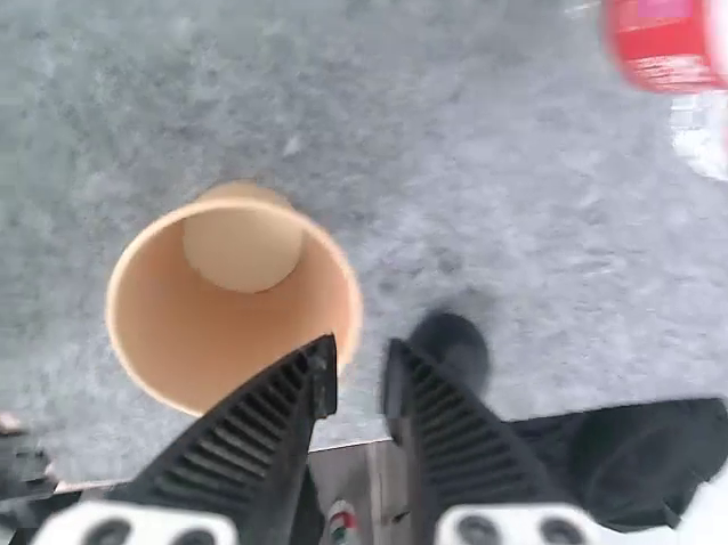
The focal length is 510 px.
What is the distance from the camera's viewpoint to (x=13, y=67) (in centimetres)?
19.4

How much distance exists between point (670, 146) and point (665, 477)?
22.60 inches

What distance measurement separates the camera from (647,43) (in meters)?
0.186

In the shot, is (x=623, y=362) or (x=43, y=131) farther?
(x=623, y=362)

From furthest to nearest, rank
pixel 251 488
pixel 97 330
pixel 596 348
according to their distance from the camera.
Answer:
1. pixel 596 348
2. pixel 97 330
3. pixel 251 488

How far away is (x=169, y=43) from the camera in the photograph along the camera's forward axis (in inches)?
7.98

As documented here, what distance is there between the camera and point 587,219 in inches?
10.58

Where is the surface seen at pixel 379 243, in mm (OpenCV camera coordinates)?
(7, -14, 248)

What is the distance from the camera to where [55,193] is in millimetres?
211

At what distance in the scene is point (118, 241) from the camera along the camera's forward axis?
223mm

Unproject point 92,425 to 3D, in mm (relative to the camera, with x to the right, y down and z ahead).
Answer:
(-128, 73, 248)

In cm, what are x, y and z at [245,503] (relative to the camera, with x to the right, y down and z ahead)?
(-1.9, 3.7, 8.3)

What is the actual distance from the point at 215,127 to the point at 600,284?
21.6cm

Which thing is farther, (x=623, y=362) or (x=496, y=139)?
(x=623, y=362)

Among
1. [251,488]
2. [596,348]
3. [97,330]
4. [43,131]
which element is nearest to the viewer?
[251,488]

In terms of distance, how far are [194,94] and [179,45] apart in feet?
0.060

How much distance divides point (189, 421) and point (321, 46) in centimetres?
18.6

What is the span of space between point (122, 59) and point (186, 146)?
3.8 centimetres

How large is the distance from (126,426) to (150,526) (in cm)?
20.2

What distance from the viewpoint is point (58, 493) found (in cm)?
25.7

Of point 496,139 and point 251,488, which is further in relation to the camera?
point 496,139

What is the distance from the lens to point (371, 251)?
0.815ft

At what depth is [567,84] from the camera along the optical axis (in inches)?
9.55
